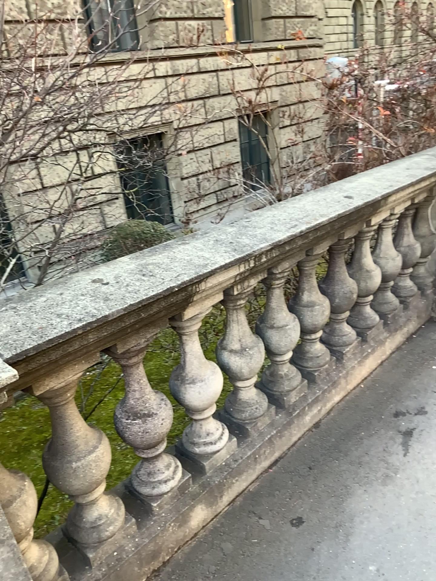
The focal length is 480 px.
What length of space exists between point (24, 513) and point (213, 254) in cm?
93

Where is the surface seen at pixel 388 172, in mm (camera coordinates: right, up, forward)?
(922, 601, 2584)

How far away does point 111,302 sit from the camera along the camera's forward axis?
1270mm

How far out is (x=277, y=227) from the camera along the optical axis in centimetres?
180

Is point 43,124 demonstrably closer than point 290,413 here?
Yes

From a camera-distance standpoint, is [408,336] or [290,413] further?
[408,336]

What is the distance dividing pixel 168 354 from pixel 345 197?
1345mm

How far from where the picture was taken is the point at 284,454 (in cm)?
216

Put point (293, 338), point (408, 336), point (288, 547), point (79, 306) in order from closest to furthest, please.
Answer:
1. point (79, 306)
2. point (288, 547)
3. point (293, 338)
4. point (408, 336)

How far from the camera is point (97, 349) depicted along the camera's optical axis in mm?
1343

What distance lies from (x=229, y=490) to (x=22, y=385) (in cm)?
106

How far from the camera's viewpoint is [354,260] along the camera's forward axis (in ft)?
8.34

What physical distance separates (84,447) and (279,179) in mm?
2169

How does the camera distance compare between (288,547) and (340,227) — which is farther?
(340,227)

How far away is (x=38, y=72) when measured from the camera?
4.97ft

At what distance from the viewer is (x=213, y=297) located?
65.7 inches

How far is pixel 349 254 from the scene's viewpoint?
250 centimetres

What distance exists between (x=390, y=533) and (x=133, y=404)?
1.06 metres

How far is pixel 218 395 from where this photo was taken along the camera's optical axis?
2.03 m

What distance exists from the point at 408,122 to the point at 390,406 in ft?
8.47

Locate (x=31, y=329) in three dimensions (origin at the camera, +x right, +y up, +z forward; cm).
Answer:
(-44, -11, 114)

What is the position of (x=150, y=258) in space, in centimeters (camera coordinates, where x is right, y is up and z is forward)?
(-22, 8, 155)

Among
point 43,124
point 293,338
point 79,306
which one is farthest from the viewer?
point 293,338
